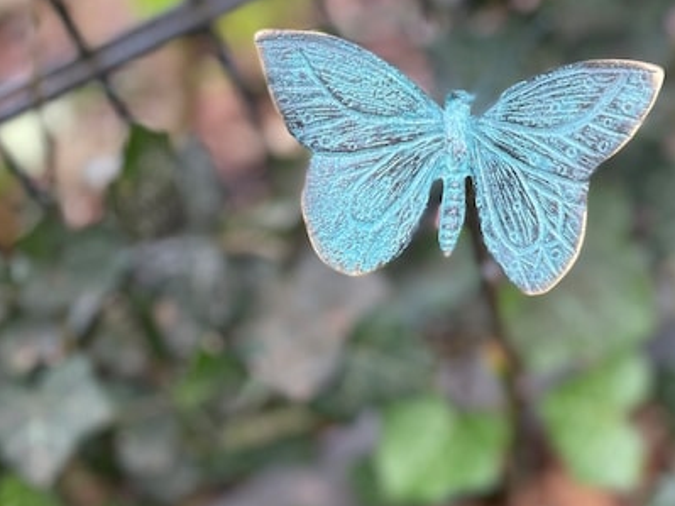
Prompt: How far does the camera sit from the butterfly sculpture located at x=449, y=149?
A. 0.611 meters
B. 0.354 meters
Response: B.

